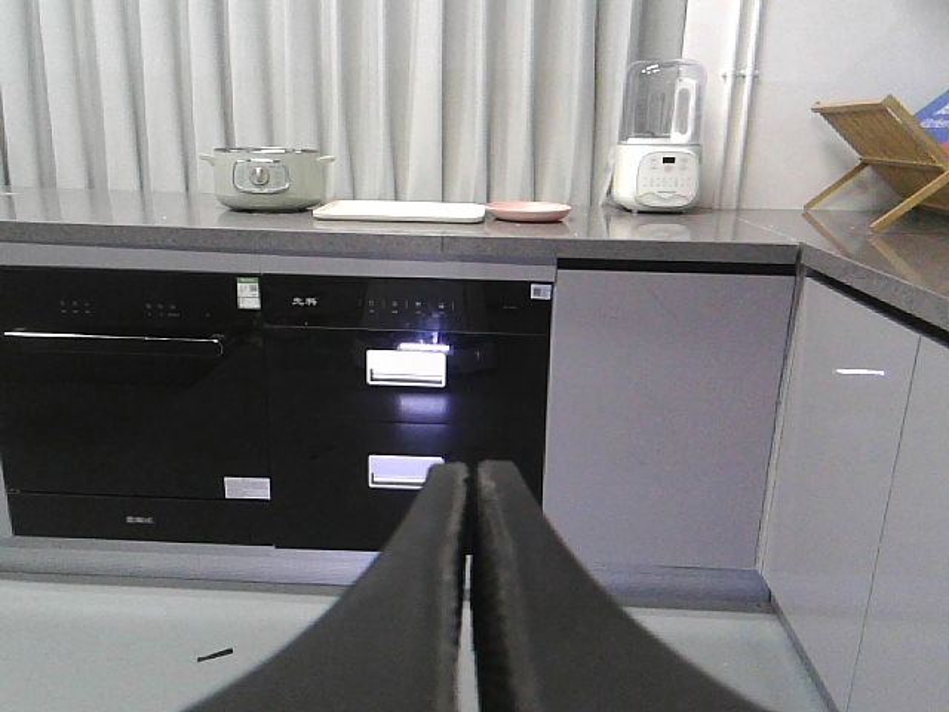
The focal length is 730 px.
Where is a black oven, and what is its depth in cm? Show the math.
Position in the image: (396, 377)
Edge pixels: (268, 410), (544, 418)
Apparent size = √((544 - 268)² + (418 - 410)²) = 276 px
Actual size ≈ 58.6 cm
Depth = focal length · actual size / apparent size = 730 · 58.6 / 276 = 155.0 cm
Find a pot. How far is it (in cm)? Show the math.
Position in the image: (269, 178)
Edge pixels: (215, 179), (323, 179)
Apparent size = 323 - 215 = 108 px
Actual size ≈ 23.9 cm
Depth = focal length · actual size / apparent size = 730 · 23.9 / 108 = 161.5 cm
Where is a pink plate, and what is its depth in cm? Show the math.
Position in the image: (519, 211)
Edge pixels: (488, 211), (570, 211)
Apparent size = 570 - 488 = 82 px
Actual size ≈ 18.2 cm
Depth = focal length · actual size / apparent size = 730 · 18.2 / 82 = 162.0 cm
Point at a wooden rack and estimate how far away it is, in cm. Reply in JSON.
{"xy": [884, 134], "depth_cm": 164.6}
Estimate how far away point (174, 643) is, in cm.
152.8
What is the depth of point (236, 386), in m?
1.559
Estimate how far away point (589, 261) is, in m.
1.449
